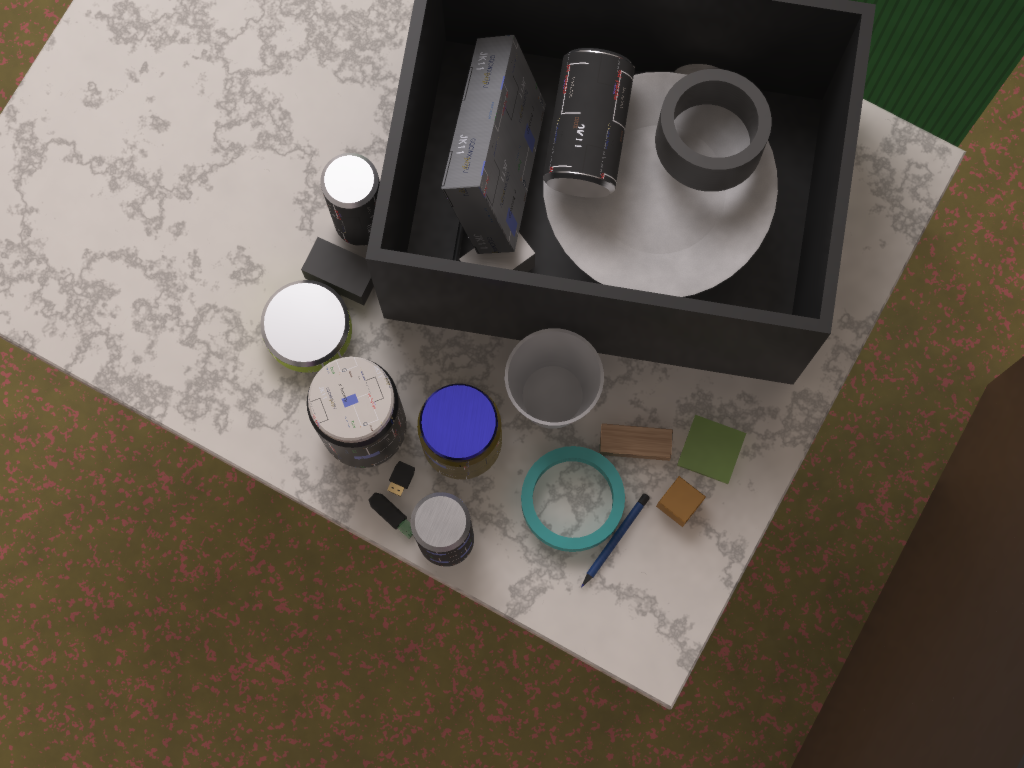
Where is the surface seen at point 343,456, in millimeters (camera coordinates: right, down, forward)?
(-155, 67, 1714)

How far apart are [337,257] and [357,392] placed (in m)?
0.191

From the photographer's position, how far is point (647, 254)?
1.715 metres

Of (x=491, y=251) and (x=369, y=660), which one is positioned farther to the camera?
(x=369, y=660)

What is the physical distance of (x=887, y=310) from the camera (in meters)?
2.529

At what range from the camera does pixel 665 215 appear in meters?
1.720

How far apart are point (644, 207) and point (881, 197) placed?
26.1 centimetres

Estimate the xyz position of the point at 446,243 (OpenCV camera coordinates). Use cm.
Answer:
(-6.4, -13.7, 181.4)

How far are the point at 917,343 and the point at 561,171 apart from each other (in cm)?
101.6

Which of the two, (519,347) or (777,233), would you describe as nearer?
(519,347)

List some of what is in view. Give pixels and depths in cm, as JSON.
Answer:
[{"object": "cup", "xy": [554, 377], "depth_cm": 178.6}]

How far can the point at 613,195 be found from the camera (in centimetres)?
172.6

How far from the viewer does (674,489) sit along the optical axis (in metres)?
1.736

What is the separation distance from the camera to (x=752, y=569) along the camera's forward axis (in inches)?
96.87

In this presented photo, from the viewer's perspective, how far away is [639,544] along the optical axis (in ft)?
5.769

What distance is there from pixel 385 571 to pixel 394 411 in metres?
0.838

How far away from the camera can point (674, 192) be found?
172.3 cm
